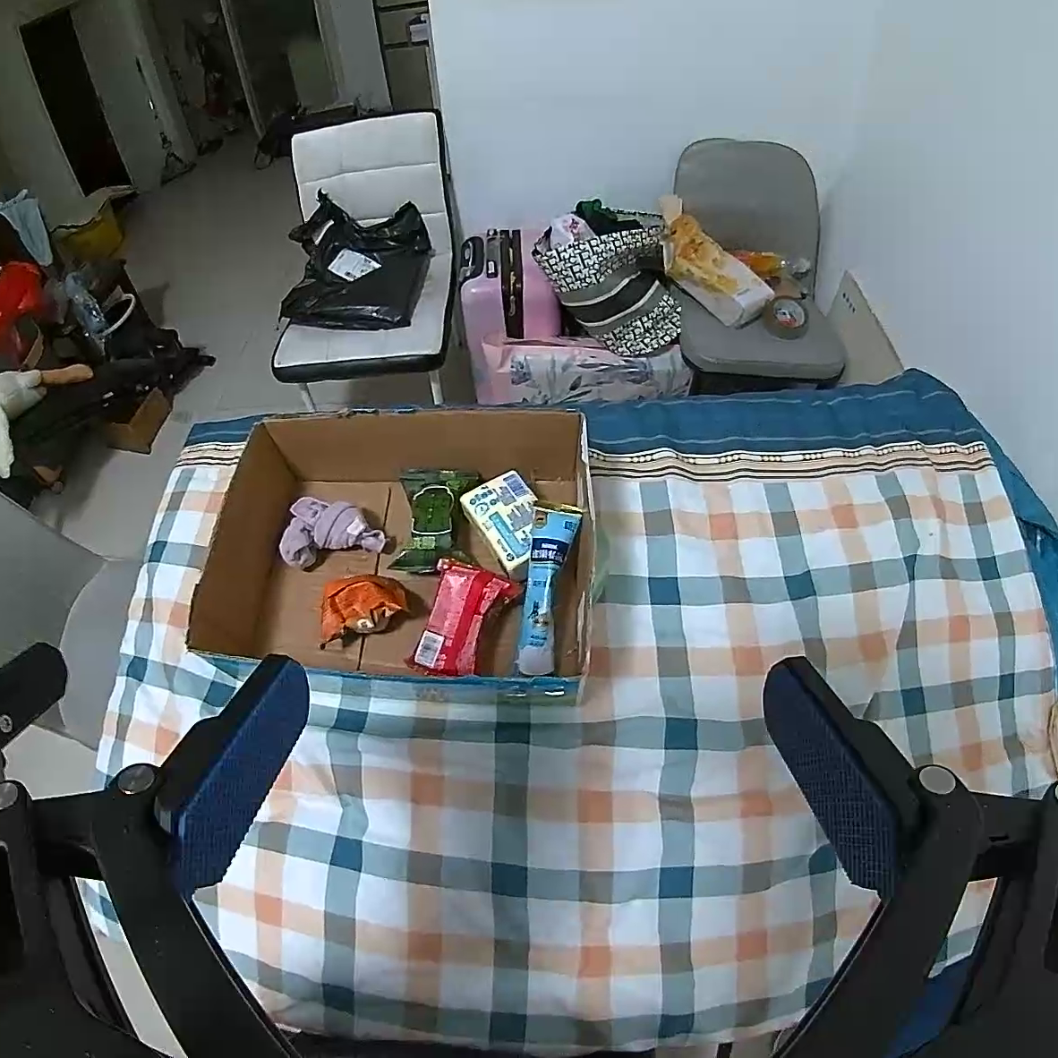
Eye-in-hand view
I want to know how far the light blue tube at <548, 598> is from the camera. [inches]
~18.2 inches
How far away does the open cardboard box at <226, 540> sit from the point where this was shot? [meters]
~0.457 meters
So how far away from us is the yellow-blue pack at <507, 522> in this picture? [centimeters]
~50.4 centimeters
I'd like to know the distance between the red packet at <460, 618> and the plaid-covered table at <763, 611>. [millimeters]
~288 millimeters
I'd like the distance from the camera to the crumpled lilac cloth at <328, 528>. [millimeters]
~512 millimeters
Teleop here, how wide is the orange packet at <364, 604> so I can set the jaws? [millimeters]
~55 millimeters
